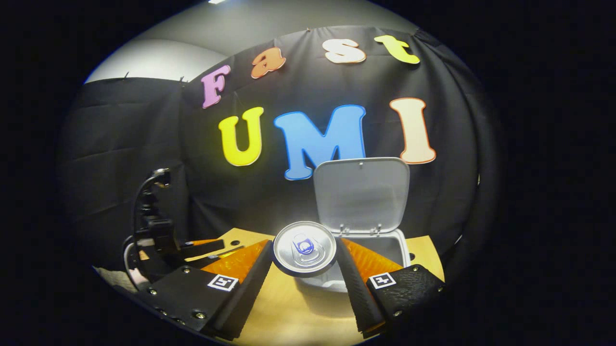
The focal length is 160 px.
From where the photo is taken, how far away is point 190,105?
2.346ft

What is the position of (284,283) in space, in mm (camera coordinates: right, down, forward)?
(-72, 414, 399)

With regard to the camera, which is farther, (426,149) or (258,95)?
(258,95)

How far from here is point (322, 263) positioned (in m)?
0.116

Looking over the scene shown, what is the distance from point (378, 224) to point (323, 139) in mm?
382

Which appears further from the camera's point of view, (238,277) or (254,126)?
(254,126)

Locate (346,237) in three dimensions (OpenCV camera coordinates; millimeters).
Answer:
(100, 168, 341)

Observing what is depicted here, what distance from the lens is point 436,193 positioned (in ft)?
1.597

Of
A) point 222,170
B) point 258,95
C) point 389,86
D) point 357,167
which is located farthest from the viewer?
point 222,170

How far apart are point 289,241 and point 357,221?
9.67 inches

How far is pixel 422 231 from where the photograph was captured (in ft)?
1.763

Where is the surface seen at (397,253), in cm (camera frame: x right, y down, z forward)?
(21.6, 20.5, 27.1)

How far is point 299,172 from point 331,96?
1.207ft

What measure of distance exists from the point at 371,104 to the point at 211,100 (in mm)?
844

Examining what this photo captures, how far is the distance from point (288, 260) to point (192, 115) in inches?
42.53

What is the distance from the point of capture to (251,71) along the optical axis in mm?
569

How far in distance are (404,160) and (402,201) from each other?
1.058 ft

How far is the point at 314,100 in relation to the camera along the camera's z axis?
533 mm

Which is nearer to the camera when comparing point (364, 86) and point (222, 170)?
point (364, 86)

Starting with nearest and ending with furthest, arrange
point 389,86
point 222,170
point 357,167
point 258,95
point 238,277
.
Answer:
point 238,277, point 357,167, point 389,86, point 258,95, point 222,170

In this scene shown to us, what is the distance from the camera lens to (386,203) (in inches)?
11.34

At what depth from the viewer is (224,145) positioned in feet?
2.206

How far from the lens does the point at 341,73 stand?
1.599 feet
